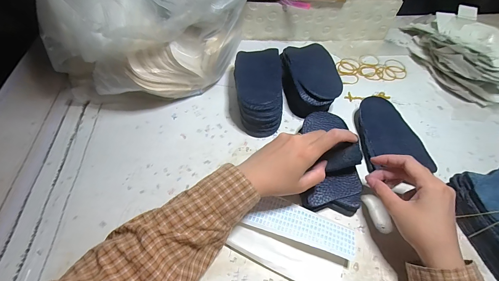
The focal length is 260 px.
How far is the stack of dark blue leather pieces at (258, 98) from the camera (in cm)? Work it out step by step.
Edges: (255, 51), (264, 137)
Real size: about 15.0 cm
Size in the image = sqrt((264 - 255)^2 + (137 - 51)^2) = 86 px
Distance = focal length * real size / size in the image = 260 * 15.0 / 86 = 45.3 cm
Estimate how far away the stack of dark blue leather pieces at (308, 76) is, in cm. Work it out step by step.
Edges: (305, 46), (305, 117)
Real size: about 12.9 cm
Size in the image = 117 - 46 = 71 px
Distance = focal length * real size / size in the image = 260 * 12.9 / 71 = 47.2 cm
